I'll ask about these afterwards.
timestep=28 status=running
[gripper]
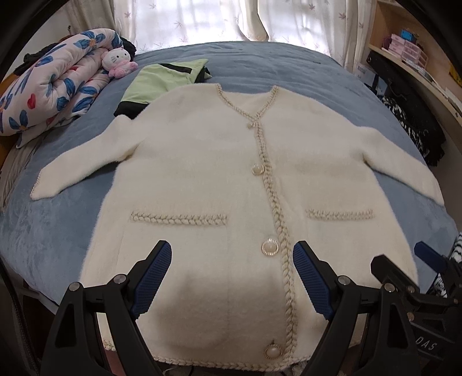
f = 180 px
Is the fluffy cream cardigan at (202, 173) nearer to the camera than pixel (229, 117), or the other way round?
Comparing pixel (229, 117) and the fluffy cream cardigan at (202, 173), the smaller distance from the camera belongs to the fluffy cream cardigan at (202, 173).
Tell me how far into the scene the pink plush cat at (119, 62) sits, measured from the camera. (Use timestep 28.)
The photo places the pink plush cat at (119, 62) at a depth of 22.4 inches.
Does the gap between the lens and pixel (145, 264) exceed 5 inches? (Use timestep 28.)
No
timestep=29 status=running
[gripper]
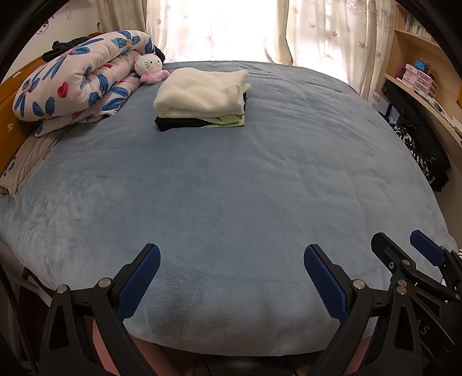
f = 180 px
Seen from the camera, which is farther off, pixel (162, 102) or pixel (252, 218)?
Seen from the camera, of pixel (162, 102) and pixel (252, 218) the further one is pixel (162, 102).
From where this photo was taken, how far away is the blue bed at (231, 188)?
Looking through the camera, the blue bed at (231, 188) is about 13.7 inches away.
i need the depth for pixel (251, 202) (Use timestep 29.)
The z-distance from the camera to pixel (251, 202) is 13.0 inches.
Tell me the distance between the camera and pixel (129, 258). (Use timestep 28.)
By my estimate, pixel (129, 258) is 8.0 inches from the camera.
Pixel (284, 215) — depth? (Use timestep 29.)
The depth of pixel (284, 215) is 12.3 inches.
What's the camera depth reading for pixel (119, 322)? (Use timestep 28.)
In camera coordinates, pixel (119, 322) has a depth of 1.8 inches.
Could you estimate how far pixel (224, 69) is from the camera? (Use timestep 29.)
The scene depth at pixel (224, 69) is 33.8 inches.
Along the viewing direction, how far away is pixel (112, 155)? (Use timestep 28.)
Pixel (112, 155) has a depth from the camera of 12.0 inches.
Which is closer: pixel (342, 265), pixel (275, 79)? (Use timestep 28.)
Checking pixel (342, 265) against pixel (275, 79), the one with less depth is pixel (342, 265).
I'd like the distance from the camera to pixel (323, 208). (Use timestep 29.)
Pixel (323, 208) appears at a camera distance of 12.6 inches.
